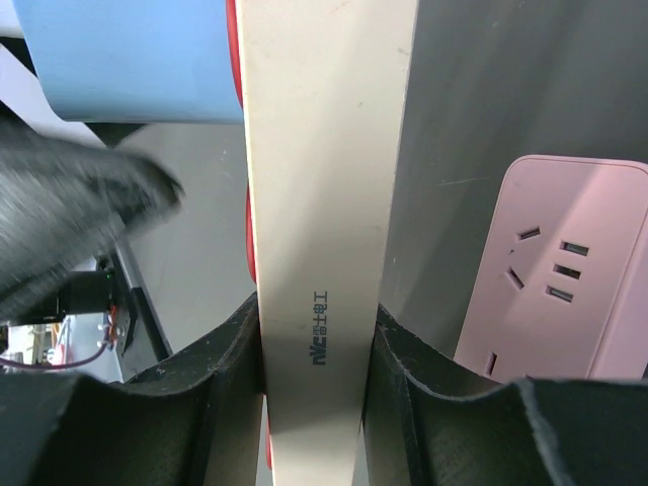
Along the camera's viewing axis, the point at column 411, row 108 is 18.3 cm out.
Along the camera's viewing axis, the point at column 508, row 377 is 11.6 cm out.
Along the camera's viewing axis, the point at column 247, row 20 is 6.2 cm out.
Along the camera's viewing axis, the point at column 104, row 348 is 61.9 cm out.
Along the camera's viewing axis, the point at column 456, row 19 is 16.6 cm out.
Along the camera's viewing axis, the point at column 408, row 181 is 18.4 cm out.
